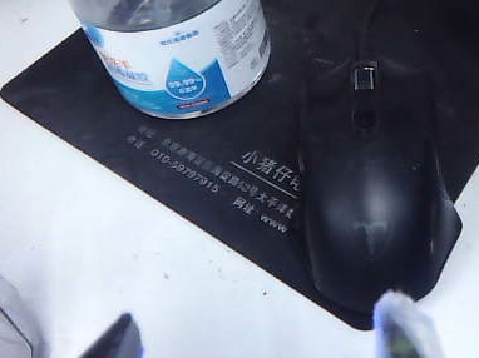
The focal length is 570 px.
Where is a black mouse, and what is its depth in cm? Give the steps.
Position in the image: (380, 219)
Endpoints: (302, 198), (439, 171)
Size in the image = sqrt((439 - 302)^2 + (198 - 171)^2) = 140 px
True size ≈ 5.5 cm
Distance = focal length * true size / size in the image = 570 * 5.5 / 140 = 22.4 cm
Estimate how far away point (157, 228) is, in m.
0.256
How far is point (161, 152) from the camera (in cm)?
28.3
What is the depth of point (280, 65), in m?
0.314
